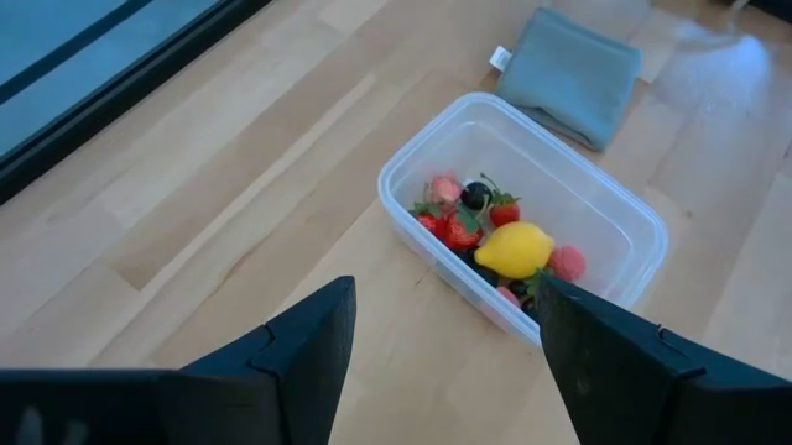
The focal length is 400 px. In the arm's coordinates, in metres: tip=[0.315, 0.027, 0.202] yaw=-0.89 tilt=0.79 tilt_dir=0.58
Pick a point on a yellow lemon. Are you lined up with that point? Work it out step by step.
Yellow lemon: pixel (512, 249)
Where the gripper would land if it went straight down: (386, 368)
Offset right in the picture: about 0.092 m
Offset up in the picture: about 0.083 m
Picture right, in the arm's axes = (cos(yaw), sin(yaw)) = (cos(-0.89), sin(-0.89)) = (0.629, -0.777)
Picture up, in the arm's axes = (-sin(yaw), cos(yaw)) = (0.777, 0.629)
Move = offset right * picture right + offset up * picture up = 0.092 * (0.629, -0.777) + 0.083 * (0.777, 0.629) = (0.122, -0.019) m
New position = tip + move = (0.315, 0.027) + (0.122, -0.019) = (0.437, 0.008) m
Distance to move = sqrt(0.122^2 + (-0.019)^2) = 0.123 m
Lined up (within 0.02 m)? 0.123 >= 0.02, so no
